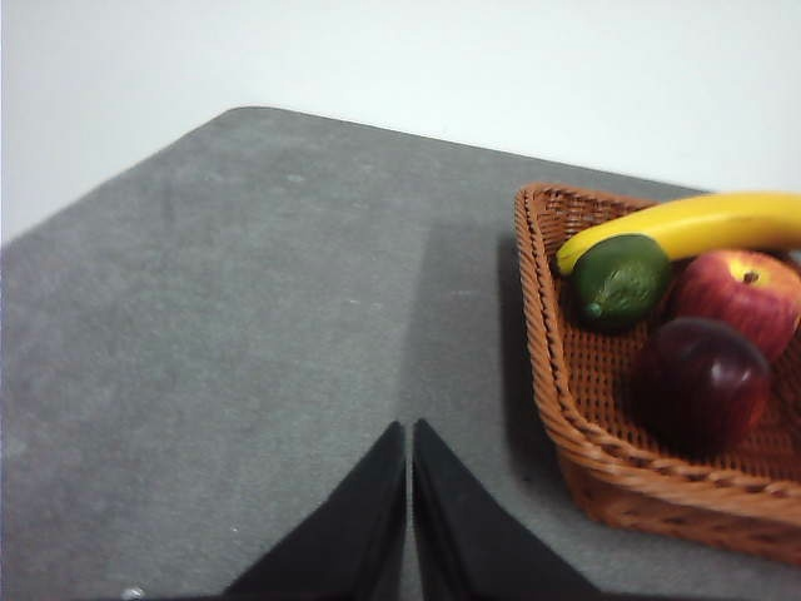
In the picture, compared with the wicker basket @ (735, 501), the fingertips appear higher.
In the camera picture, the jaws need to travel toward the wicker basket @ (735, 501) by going down.
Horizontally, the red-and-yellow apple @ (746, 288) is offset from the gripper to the right.
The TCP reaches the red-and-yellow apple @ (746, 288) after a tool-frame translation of 18.4cm right, 3.3cm down and 19.3cm forward.
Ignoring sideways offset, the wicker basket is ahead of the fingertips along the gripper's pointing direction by 5.9cm.
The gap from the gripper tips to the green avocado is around 26.0cm.
